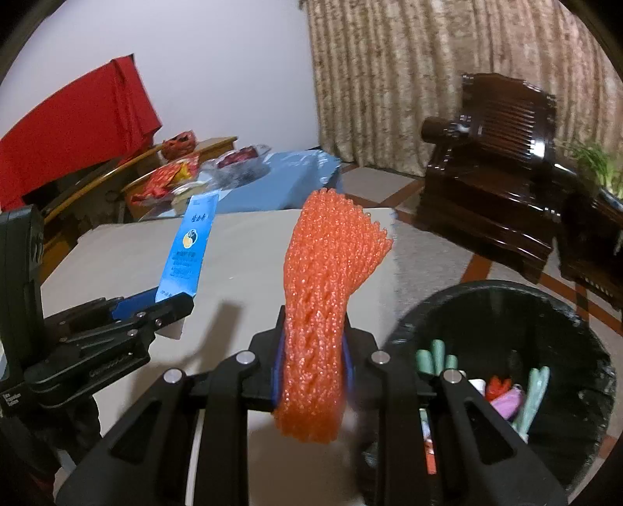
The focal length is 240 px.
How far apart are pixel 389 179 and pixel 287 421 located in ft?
6.71

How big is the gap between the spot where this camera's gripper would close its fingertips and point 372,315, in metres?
0.19

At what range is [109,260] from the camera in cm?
51.4

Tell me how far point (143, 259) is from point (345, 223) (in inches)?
22.11

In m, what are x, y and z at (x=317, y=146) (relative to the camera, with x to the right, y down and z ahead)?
(0.047, -1.202, 2.454)

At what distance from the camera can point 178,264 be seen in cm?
17.9

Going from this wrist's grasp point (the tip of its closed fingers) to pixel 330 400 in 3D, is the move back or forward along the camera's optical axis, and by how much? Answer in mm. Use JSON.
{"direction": "back", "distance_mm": 52}

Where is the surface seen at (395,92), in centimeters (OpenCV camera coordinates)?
(69.7, -138.0, 159.3)

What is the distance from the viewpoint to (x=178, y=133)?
4.624 feet

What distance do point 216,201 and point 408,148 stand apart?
207.2cm

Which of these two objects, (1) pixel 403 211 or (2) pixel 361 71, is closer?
(1) pixel 403 211

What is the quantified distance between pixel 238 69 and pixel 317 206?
212.5cm

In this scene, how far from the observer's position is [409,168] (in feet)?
6.30

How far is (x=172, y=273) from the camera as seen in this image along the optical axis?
17.7 centimetres

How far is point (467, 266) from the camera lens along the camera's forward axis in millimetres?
979

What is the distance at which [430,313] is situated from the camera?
9.63 inches

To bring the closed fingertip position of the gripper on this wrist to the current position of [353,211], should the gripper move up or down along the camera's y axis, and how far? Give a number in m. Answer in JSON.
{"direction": "up", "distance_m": 0.062}

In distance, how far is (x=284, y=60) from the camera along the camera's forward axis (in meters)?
1.70

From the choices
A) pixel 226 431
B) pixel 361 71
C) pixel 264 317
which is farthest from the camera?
pixel 361 71

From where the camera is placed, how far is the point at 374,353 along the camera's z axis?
78mm

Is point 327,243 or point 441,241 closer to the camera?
point 327,243

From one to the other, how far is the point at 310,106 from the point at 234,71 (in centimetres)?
92.0

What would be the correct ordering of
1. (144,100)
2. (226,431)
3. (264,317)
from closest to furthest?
(226,431)
(264,317)
(144,100)

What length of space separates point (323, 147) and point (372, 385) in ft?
8.82

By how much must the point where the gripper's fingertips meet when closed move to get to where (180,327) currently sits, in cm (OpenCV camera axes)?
(-10.5, 2.0, 3.1)

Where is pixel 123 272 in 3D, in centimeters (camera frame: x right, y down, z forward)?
(-46.8, 4.2, 45.1)

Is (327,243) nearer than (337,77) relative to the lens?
Yes
